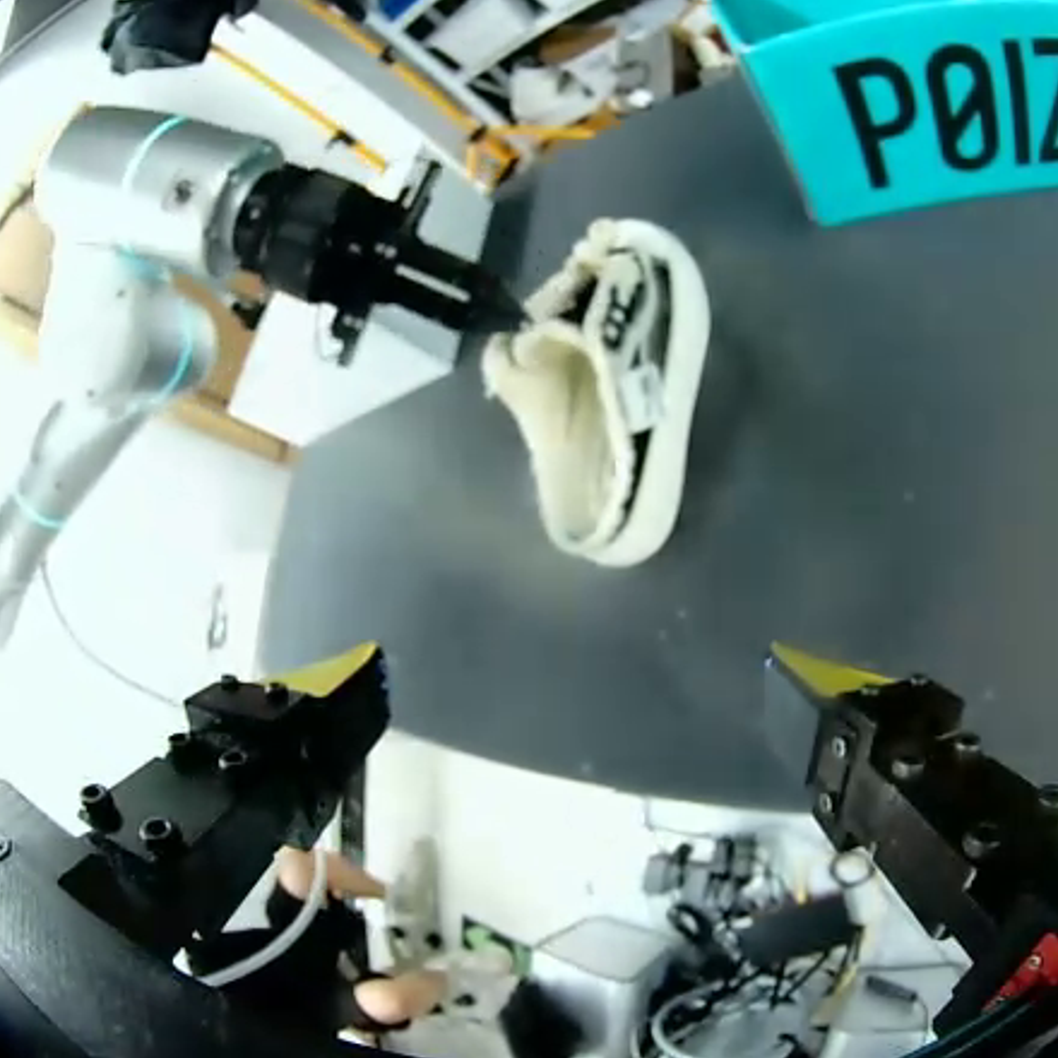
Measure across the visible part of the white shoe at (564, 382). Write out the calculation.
Real size ≈ 13.6 cm
Opposite edges: (484, 369), (692, 404)
Size in the image = √((692 - 484)² + (404 - 369)²) = 211 px
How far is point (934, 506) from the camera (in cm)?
21.9
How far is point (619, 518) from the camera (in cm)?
28.4
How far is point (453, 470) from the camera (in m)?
0.464
